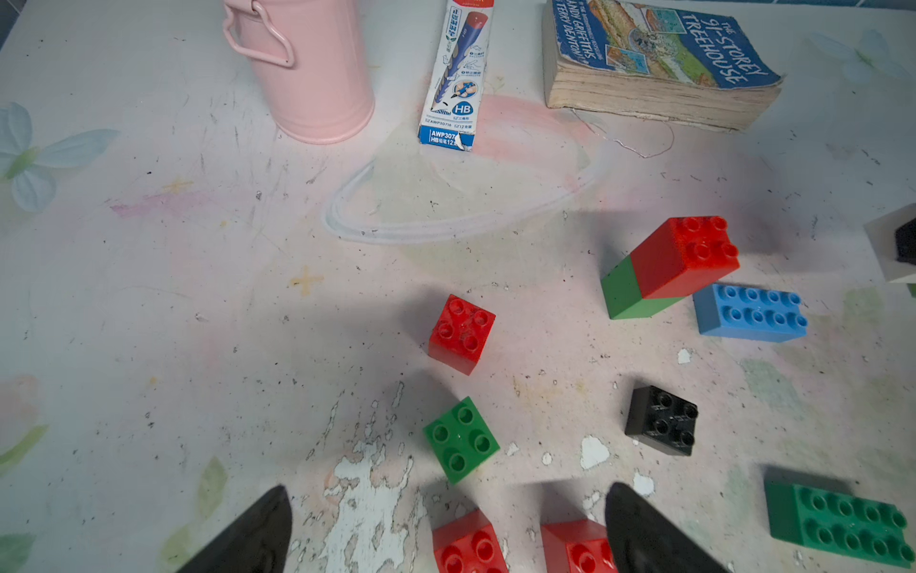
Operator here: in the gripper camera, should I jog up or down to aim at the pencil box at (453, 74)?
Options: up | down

up

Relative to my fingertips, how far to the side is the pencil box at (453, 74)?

right: 0.5 centimetres

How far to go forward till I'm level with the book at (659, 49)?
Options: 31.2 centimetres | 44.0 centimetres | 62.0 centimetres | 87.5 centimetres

31.2 centimetres

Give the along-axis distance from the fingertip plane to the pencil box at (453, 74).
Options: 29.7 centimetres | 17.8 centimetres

29.7 centimetres

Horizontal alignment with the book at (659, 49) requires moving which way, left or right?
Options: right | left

right

